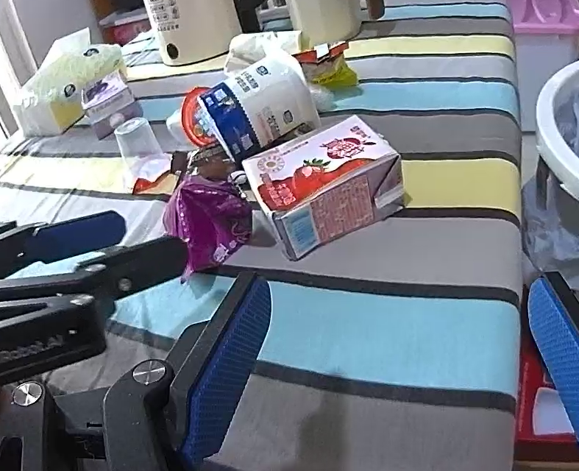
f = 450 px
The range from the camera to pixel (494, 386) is 16 centimeters.
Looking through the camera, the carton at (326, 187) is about 22 centimeters away.
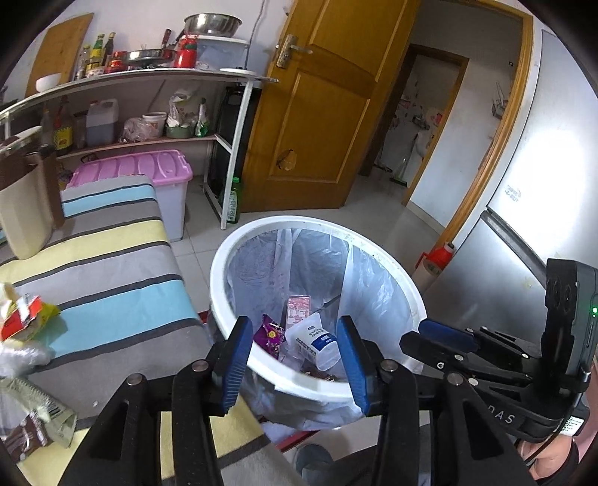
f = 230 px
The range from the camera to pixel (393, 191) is 268 centimeters.
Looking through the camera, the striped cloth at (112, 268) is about 17 centimeters away.
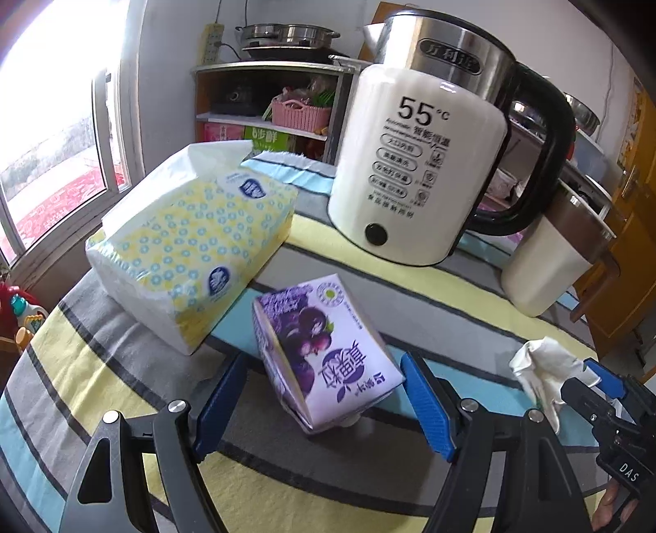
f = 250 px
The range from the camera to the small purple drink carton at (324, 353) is 11 centimeters.
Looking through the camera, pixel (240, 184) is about 15 centimeters away.
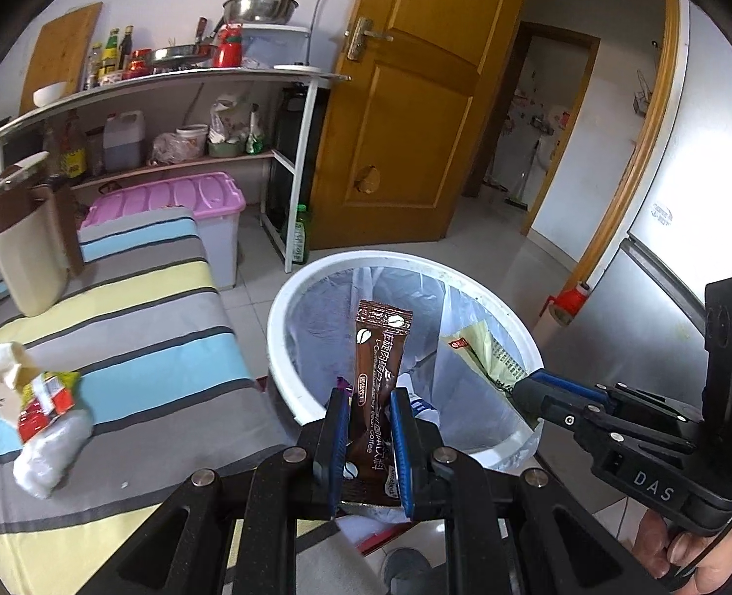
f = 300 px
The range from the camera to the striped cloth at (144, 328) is 18 centimeters.
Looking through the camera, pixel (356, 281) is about 32 centimeters away.
